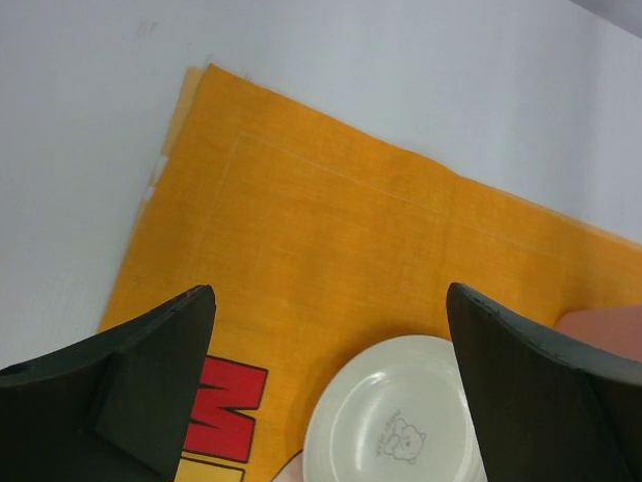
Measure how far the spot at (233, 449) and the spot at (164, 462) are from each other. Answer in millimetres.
Roughly 248 millimeters in a straight line.

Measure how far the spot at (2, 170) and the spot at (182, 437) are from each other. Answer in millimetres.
Roughly 297 millimeters in a straight line.

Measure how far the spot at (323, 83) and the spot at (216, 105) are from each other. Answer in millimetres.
Roughly 105 millimeters in a straight line.

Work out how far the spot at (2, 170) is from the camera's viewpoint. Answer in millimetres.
309 millimeters, roughly.

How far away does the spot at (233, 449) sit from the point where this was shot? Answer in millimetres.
Its depth is about 327 millimeters.

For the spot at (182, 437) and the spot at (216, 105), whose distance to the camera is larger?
Farther: the spot at (216, 105)

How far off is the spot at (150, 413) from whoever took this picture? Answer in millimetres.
Its depth is about 99 millimeters.

